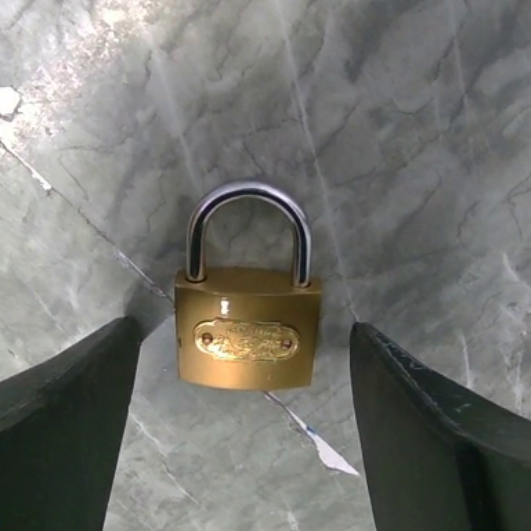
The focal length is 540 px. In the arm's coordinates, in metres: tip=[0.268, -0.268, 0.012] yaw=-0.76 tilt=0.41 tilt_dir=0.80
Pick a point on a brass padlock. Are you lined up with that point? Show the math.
Brass padlock: pixel (246, 333)
Spot straight below the gripper: (243, 331)
Error right in the picture ≈ 0.002 m
Error up in the picture ≈ 0.007 m
Picture right, in the arm's axes = (cos(yaw), sin(yaw)) = (cos(-0.76), sin(-0.76)) = (0.725, -0.689)
Picture up, in the arm's axes = (-sin(yaw), cos(yaw)) = (0.689, 0.725)
Move = error right × picture right + error up × picture up = 0.002 × (0.725, -0.689) + 0.007 × (0.689, 0.725) = (0.006, 0.004) m
New position = tip + move = (0.268, -0.268) + (0.006, 0.004) = (0.274, -0.264) m
Distance to move = √(0.006² + 0.004²) = 0.007 m
Lined up (within 0.02 m)? 0.007 < 0.02, so yes
